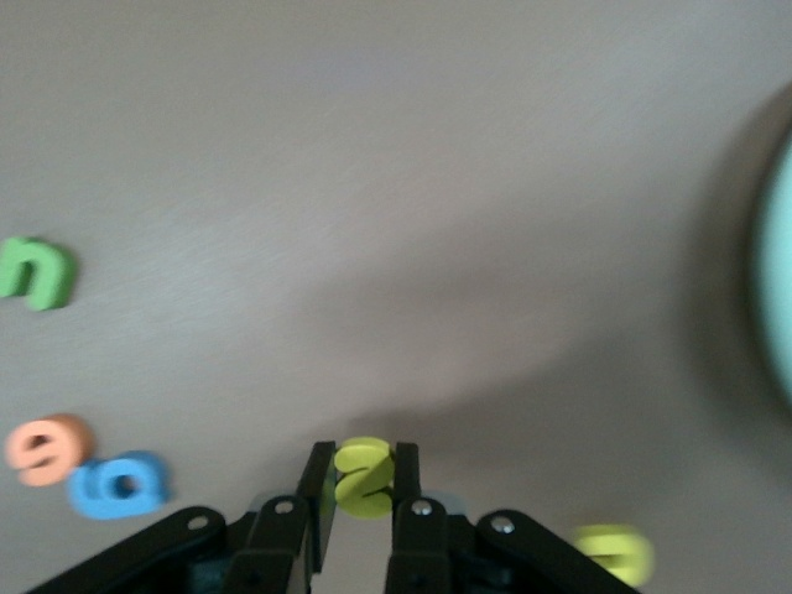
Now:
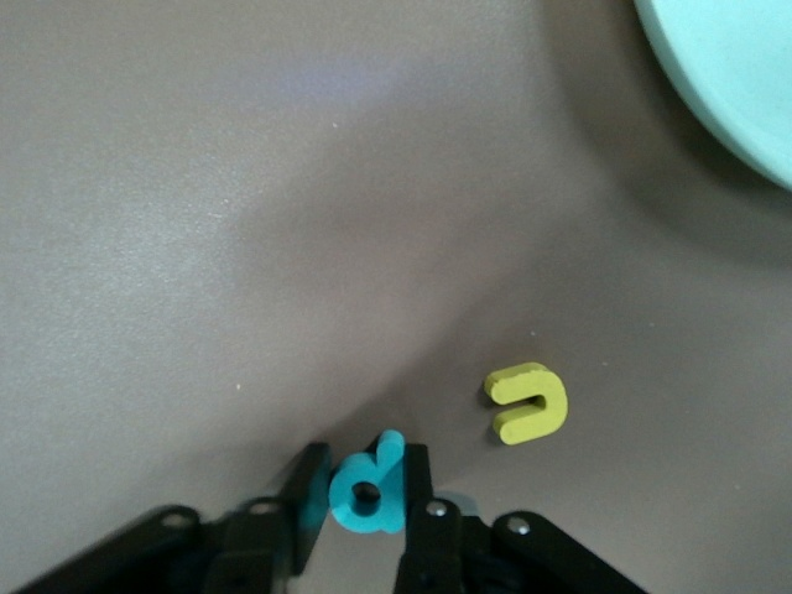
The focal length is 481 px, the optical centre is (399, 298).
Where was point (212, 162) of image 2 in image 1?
[428, 323]
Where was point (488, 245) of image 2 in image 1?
[611, 429]
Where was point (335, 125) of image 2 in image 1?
[523, 318]
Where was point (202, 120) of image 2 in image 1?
[430, 292]
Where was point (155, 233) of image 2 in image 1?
[373, 362]
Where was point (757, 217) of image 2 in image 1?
out of view
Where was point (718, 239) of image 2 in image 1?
out of view
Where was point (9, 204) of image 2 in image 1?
[281, 318]
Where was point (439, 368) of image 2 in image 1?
[550, 512]
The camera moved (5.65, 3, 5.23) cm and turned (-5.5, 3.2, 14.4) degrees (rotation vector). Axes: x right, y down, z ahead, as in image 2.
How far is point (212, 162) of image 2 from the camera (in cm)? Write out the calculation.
Same point in image 1: (428, 323)
Lens distortion: small
Corrected for the turn = (428, 323) rotated by (5.5, -3.2, -14.4) degrees = (401, 273)
Shift in x = 401 − 212 = 189 px
Pixels from centre = 401 − 399 = 2 px
Depth = (focal length × move right − pixels from centre × move ahead) / shift = (481 × 5.65 − 2 × 5.23) / 189 = (2717.65 − 10.46) / 189 = 2707.19 / 189 = 14.3 cm
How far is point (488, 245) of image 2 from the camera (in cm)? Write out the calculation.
Same point in image 1: (611, 429)
Lens distortion: small
Corrected for the turn = (611, 429) rotated by (5.5, -3.2, -14.4) degrees = (596, 328)
Shift in x = 596 − 488 = 108 px
Pixels from centre = 596 − 399 = 197 px
Depth = (focal length × move right − pixels from centre × move ahead) / shift = (481 × 5.65 − 197 × 5.23) / 108 = (2717.65 − 1030.31) / 108 = 1687.34 / 108 = 15.6 cm
